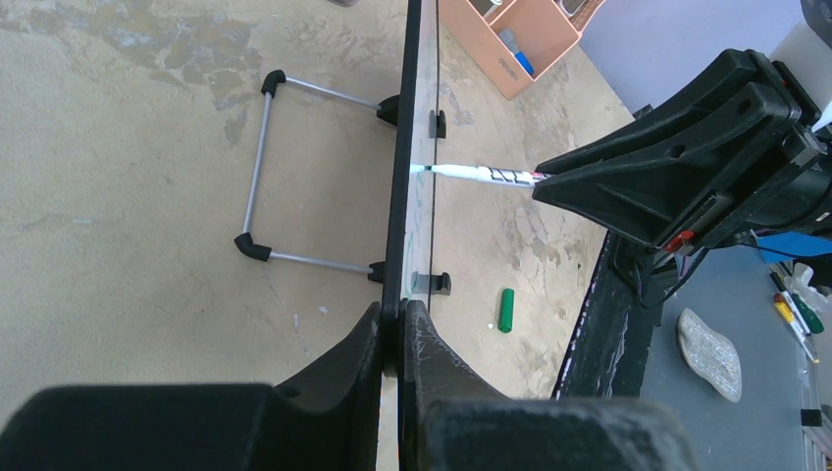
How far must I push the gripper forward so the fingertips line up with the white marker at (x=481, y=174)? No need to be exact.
~13 centimetres
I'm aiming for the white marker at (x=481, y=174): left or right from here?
right
